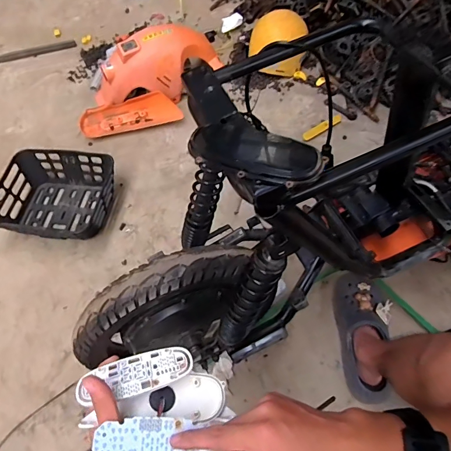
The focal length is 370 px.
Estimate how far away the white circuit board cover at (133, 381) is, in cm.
38.3
